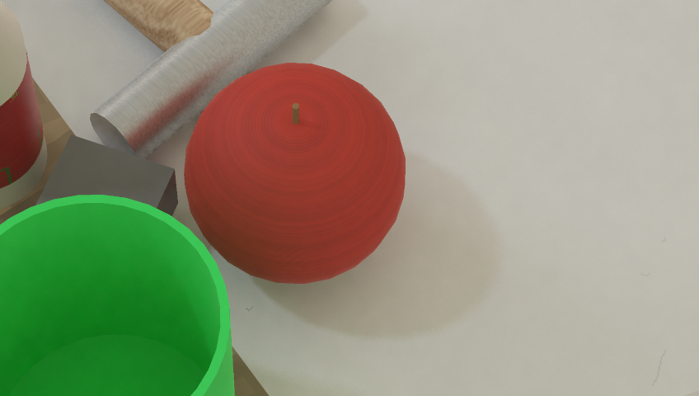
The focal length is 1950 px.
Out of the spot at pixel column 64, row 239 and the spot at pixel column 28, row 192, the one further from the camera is the spot at pixel column 28, row 192.
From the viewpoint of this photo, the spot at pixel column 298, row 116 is 68 cm away.
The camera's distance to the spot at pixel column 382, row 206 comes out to 70 cm.
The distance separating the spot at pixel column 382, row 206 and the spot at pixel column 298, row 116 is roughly 5 cm.
